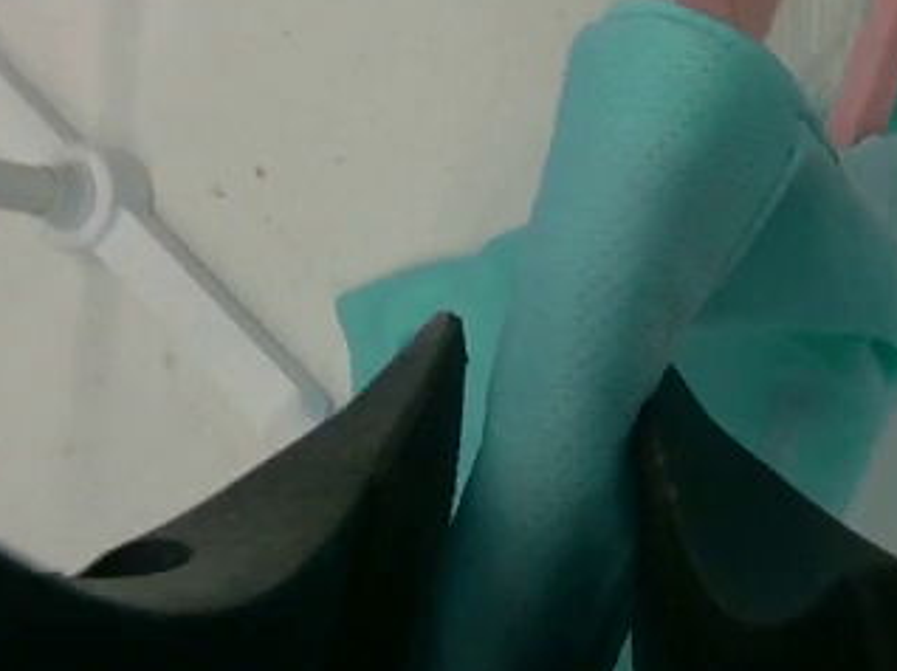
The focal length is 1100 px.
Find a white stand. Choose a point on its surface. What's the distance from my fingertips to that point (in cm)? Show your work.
Where the fingertips would meet: at (529, 402), depth: about 14.8 cm
White stand: at (117, 226), depth: about 55.7 cm
Forward = object depth - fingertip depth = 55.7 - 14.8 = 40.9 cm
Right of the fingertips: about -23.3 cm
Down from the fingertips: about -2.1 cm
Distance = sqrt(forward^2 + right^2 + down^2) = sqrt(40.9^2 + (-23.3)^2 + (-2.1)^2) = 47.1 cm
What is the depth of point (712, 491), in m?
0.091
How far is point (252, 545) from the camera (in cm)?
7.8
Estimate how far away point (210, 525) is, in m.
0.083
